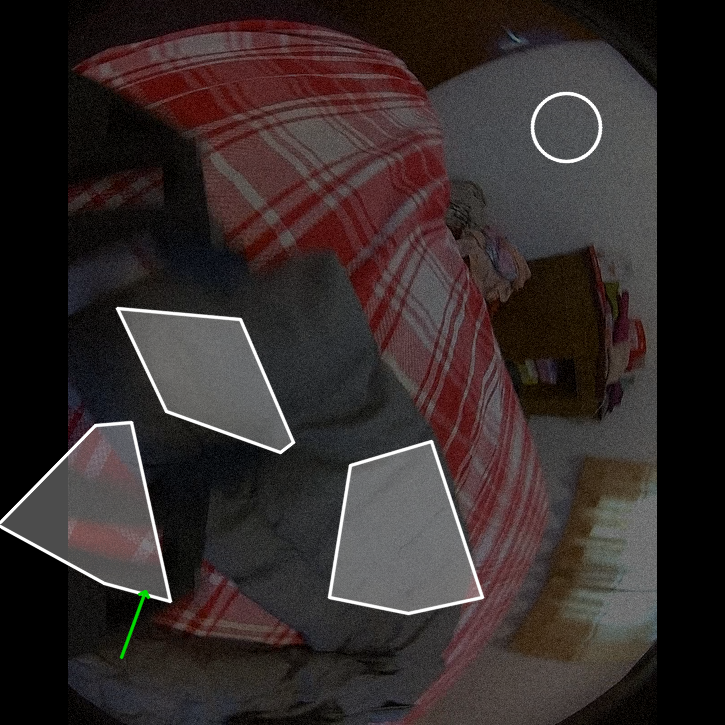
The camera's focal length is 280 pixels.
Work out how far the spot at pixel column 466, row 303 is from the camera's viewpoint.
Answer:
0.270 meters
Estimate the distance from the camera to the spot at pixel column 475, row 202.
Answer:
1.232 meters
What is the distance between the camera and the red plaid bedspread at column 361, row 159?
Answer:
0.169 meters
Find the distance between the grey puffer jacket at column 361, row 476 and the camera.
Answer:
0.138 meters
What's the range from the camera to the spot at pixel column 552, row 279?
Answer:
1.216 meters
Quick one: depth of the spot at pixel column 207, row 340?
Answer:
0.096 meters
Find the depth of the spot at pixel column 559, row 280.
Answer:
1.177 meters
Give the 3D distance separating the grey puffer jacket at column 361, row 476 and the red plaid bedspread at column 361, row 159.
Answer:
0.214 meters
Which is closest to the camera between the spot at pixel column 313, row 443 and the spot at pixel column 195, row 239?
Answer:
the spot at pixel column 195, row 239
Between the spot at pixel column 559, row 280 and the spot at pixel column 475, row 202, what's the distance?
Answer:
0.642 meters
